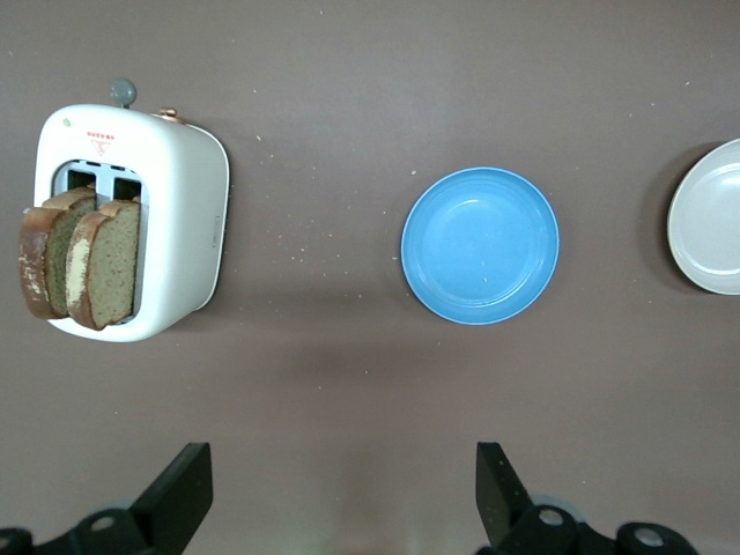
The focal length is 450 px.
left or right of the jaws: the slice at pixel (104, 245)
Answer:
Confirmed: left.
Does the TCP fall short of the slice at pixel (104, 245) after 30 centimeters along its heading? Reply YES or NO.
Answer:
NO
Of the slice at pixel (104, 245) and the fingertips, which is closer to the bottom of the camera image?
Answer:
The fingertips are closer to the bottom edge than the slice at pixel (104, 245).
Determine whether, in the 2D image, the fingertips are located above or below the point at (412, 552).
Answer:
In the 2D image, the fingertips are above the point at (412, 552).
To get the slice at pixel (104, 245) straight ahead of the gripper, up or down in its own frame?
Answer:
It's up in the gripper's frame.
